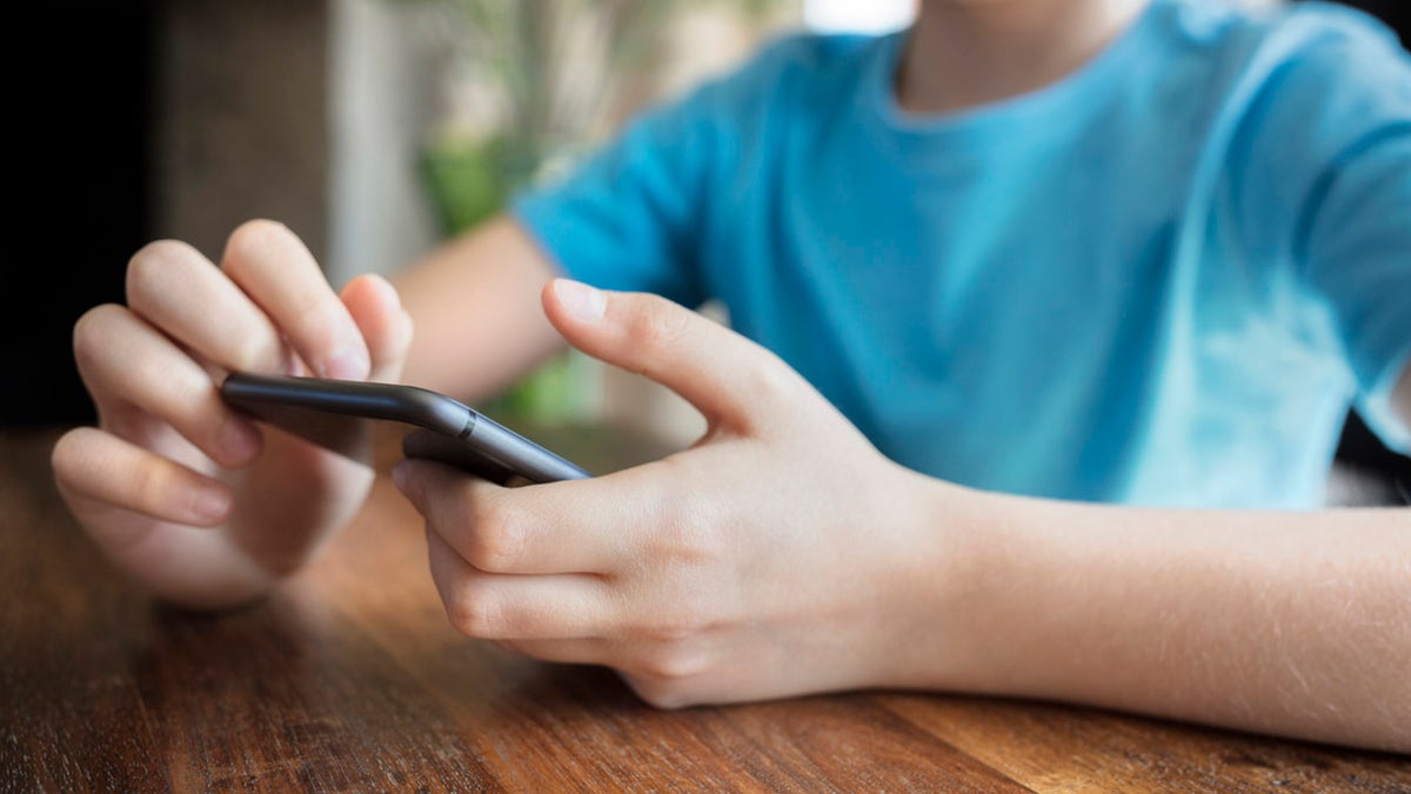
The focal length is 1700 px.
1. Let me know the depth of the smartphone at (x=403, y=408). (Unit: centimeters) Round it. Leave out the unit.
40
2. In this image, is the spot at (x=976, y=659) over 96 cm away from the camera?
no
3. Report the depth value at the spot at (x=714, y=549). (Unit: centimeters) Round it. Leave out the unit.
46
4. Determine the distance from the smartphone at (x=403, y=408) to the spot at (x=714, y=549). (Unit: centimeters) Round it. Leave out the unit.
10
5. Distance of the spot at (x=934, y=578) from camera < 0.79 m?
yes
